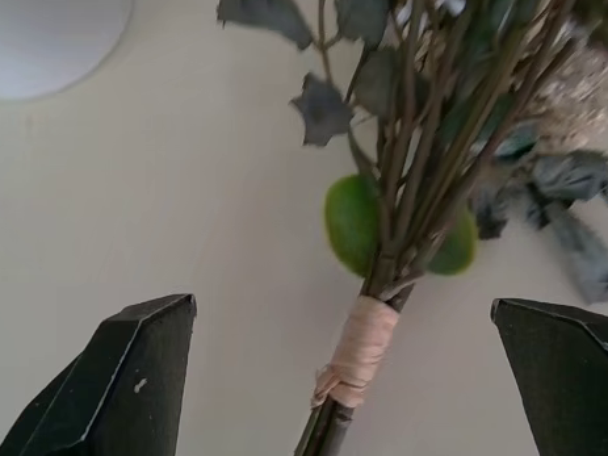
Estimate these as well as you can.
> What's the spatial distance between the point at (x=411, y=251) and the tan wrap at (x=357, y=350)? Not visible? Then just say "absent".
3.0 cm
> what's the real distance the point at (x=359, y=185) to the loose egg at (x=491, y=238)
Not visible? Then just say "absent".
absent
